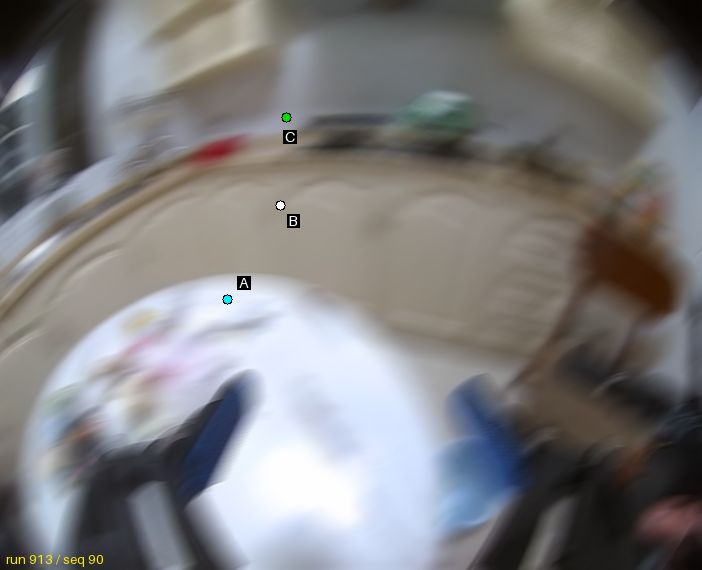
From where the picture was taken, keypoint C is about 130cm away.
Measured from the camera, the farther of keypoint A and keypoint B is keypoint B.
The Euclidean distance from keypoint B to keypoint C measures 75cm.
